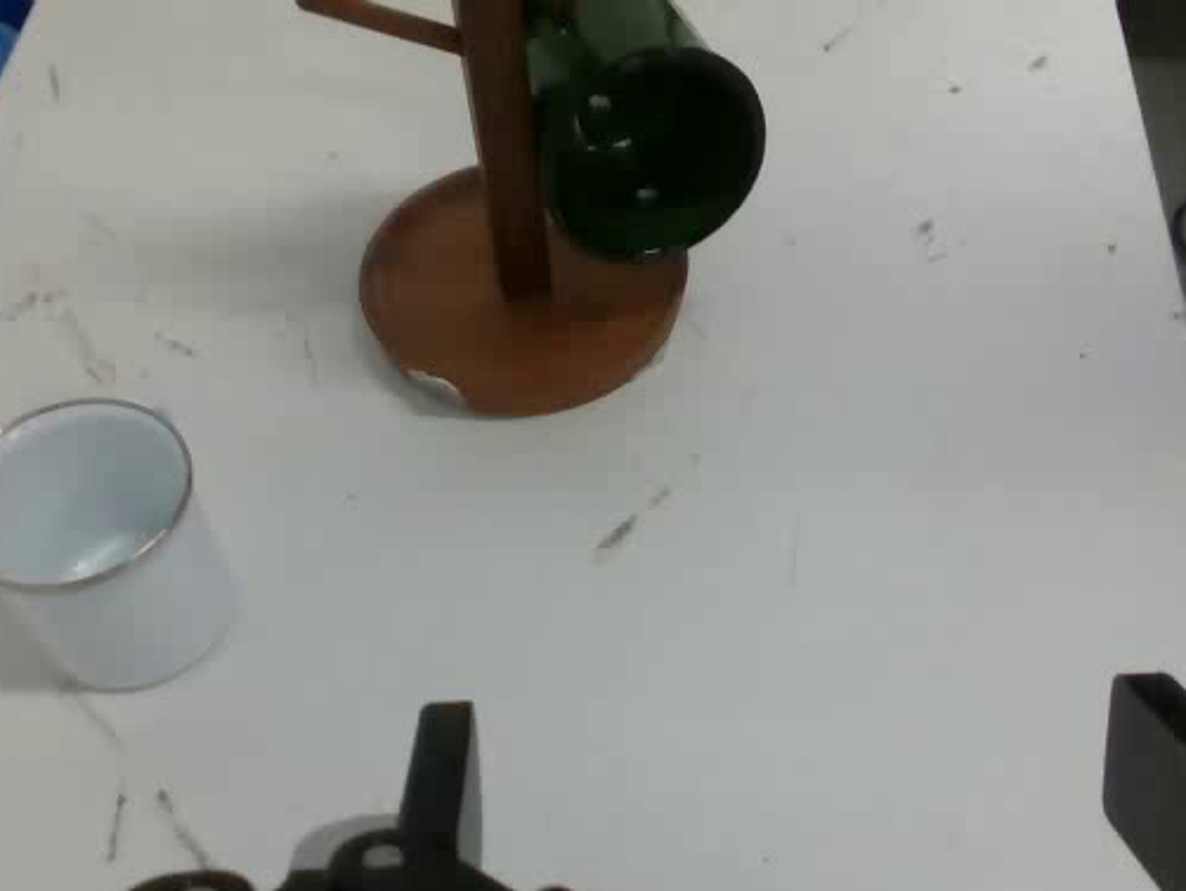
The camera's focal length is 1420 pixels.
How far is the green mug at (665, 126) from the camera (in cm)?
53.2
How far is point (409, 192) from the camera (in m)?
0.69
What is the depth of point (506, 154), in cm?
56.2
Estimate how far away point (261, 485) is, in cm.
59.7
